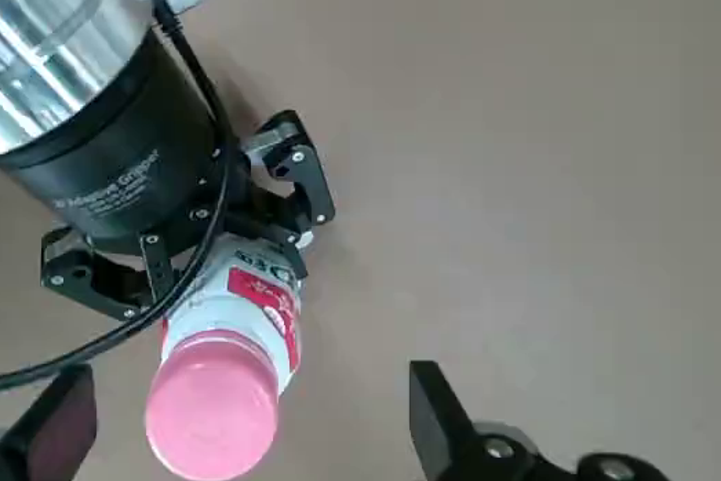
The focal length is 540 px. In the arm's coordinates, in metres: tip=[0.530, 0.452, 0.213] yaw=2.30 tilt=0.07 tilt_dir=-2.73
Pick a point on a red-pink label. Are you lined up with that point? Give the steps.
Red-pink label: at (273, 299)
Spot straight below the gripper: (260, 321)
Error right in the image: about 0.005 m
Error up in the image: about 0.001 m
Image right, in the arm's axes = (cos(yaw), sin(yaw)) = (cos(2.30), sin(2.30)) = (-0.666, 0.746)
Image up, in the arm's axes = (-sin(yaw), cos(yaw)) = (-0.746, -0.666)
Move = error right * image right + error up * image up = 0.005 * (-0.666, 0.746) + 0.001 * (-0.746, -0.666) = (-0.004, 0.003) m
Target = tip + move = (0.530, 0.452) + (-0.004, 0.003) = (0.526, 0.455) m
Distance to move = sqrt((-0.004)^2 + 0.003^2) = 0.005 m
Lined up (within 0.02 m)? 0.005 < 0.02, so yes
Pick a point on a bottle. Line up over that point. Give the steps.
Bottle: at (230, 348)
Spot straight below the gripper: (260, 321)
Error right in the image: about -0.009 m
Error up in the image: about -0.001 m
Image right, in the arm's axes = (cos(yaw), sin(yaw)) = (cos(2.30), sin(2.30)) = (-0.666, 0.746)
Image up, in the arm's axes = (-sin(yaw), cos(yaw)) = (-0.746, -0.666)
Move = error right * image right + error up * image up = -0.009 * (-0.666, 0.746) + (-0.001) * (-0.746, -0.666) = (0.007, -0.006) m
Target = tip + move = (0.530, 0.452) + (0.007, -0.006) = (0.537, 0.446) m
Distance to move = sqrt(0.007^2 + (-0.006)^2) = 0.009 m
Lined up to begin with (within 0.02 m)? 0.009 < 0.02, so yes
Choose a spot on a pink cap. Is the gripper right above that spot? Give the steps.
Pink cap: at (211, 404)
Spot straight below the gripper: (260, 321)
Error right in the image: about -0.014 m
Error up in the image: about -0.016 m
Image right, in the arm's axes = (cos(yaw), sin(yaw)) = (cos(2.30), sin(2.30)) = (-0.666, 0.746)
Image up, in the arm's axes = (-sin(yaw), cos(yaw)) = (-0.746, -0.666)
Move = error right * image right + error up * image up = -0.014 * (-0.666, 0.746) + (-0.016) * (-0.746, -0.666) = (0.021, 0.000) m
Target = tip + move = (0.530, 0.452) + (0.021, 0.000) = (0.551, 0.452) m
Distance to move = sqrt(0.021^2 + 0.000^2) = 0.021 m
Lined up (within 0.02 m)? 0.021 >= 0.02, so no
